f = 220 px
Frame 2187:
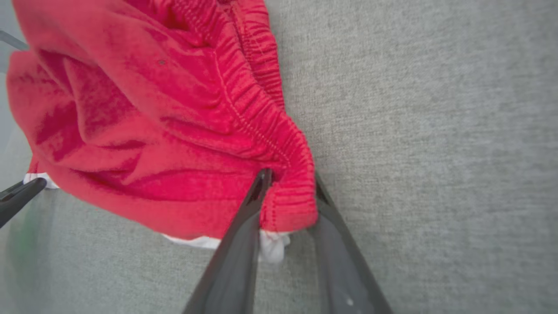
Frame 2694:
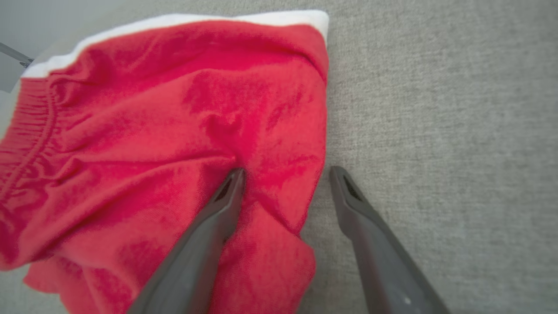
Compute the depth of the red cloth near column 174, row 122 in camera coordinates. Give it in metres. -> 0.097 metres
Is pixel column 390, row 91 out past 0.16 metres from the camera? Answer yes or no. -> No
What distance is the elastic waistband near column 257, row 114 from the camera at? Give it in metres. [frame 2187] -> 0.101 metres
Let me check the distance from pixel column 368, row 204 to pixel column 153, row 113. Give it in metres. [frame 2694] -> 0.100 metres
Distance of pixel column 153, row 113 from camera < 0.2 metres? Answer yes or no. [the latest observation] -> Yes
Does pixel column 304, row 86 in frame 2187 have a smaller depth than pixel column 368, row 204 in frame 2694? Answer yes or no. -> No
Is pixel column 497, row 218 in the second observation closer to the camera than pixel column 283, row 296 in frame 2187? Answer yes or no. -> Yes
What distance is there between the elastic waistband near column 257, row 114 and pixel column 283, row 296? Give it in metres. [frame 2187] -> 0.084 metres
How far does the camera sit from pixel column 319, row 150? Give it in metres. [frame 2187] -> 0.100 metres
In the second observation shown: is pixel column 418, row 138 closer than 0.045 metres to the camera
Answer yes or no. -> No
